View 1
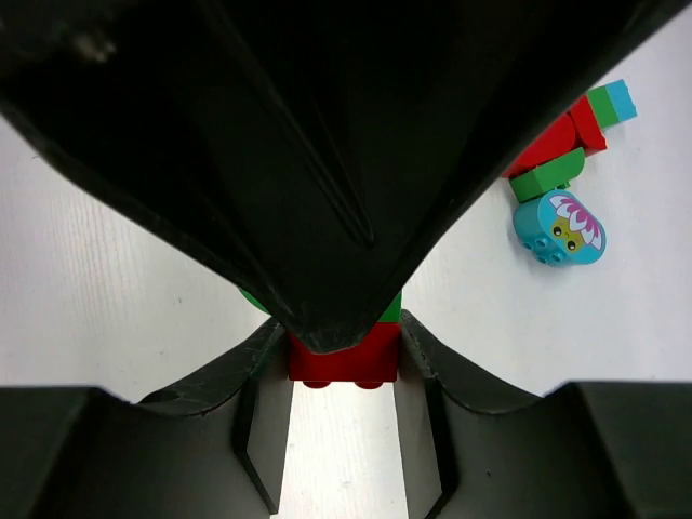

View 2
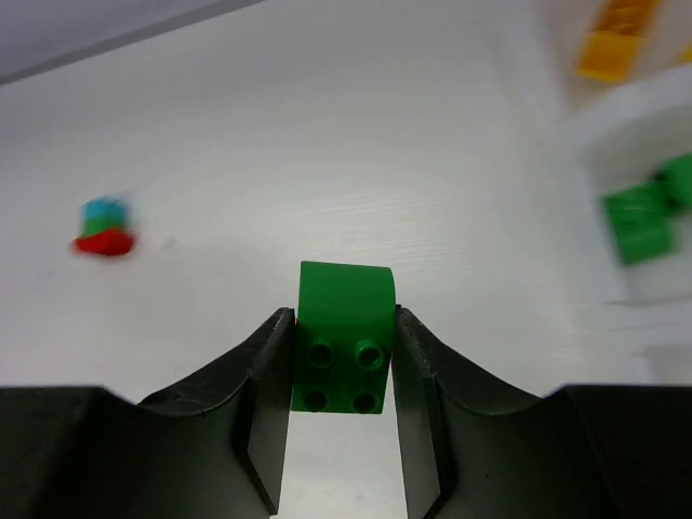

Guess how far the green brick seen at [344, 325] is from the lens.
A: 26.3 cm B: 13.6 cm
B: 13.6 cm

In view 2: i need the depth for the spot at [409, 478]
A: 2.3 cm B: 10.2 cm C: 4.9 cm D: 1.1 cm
B: 10.2 cm

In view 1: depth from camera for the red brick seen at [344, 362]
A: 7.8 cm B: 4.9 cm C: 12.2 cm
C: 12.2 cm

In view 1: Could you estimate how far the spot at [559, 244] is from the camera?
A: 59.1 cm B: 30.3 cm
B: 30.3 cm

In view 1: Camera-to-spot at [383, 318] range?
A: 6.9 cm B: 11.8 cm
B: 11.8 cm

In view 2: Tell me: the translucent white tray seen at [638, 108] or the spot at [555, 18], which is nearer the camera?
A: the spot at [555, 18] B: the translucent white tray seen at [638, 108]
B: the translucent white tray seen at [638, 108]

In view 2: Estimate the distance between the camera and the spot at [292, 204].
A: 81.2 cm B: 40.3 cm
B: 40.3 cm

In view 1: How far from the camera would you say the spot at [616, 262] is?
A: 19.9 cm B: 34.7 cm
B: 34.7 cm

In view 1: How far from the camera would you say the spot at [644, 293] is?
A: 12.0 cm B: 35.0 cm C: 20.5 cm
B: 35.0 cm

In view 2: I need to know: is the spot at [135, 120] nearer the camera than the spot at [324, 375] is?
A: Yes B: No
B: No

